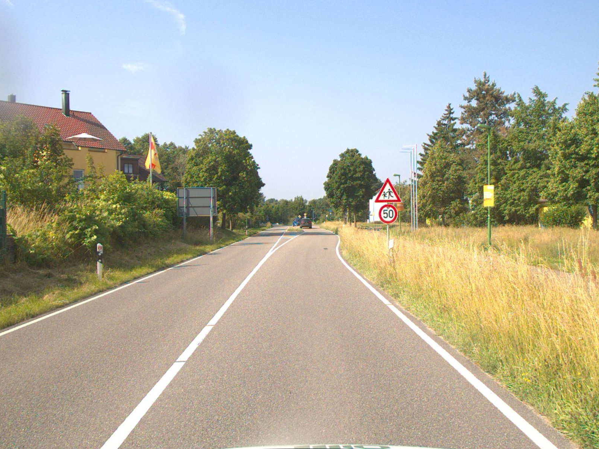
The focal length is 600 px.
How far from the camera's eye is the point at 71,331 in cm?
881

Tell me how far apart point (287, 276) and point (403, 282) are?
5.07m

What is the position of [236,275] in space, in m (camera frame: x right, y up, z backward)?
(-1.75, -1.35, -16.90)

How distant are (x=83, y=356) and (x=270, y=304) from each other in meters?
4.41

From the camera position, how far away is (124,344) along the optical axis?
25.5 feet

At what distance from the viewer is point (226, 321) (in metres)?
9.14

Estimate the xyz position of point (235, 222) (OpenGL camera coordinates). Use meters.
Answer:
(-8.28, 0.31, -78.80)

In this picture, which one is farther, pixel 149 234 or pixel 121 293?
pixel 149 234

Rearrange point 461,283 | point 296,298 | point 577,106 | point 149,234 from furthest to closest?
point 577,106, point 149,234, point 296,298, point 461,283

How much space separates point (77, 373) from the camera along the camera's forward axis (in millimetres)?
6232

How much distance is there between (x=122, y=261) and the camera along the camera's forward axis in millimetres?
21859

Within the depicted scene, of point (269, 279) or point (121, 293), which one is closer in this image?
point (121, 293)

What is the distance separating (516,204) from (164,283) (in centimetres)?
4597

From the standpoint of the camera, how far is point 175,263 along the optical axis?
2278 cm

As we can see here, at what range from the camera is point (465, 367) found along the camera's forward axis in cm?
636

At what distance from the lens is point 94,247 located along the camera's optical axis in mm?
19073

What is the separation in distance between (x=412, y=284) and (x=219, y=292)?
4156 millimetres

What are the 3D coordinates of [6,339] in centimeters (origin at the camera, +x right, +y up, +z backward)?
(-403, -151, -842)

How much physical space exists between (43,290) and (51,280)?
1407 millimetres

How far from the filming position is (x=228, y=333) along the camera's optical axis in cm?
826

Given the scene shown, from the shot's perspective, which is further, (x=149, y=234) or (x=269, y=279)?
(x=149, y=234)

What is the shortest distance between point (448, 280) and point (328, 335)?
8.88ft

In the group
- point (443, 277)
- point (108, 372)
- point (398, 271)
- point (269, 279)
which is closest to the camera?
point (108, 372)
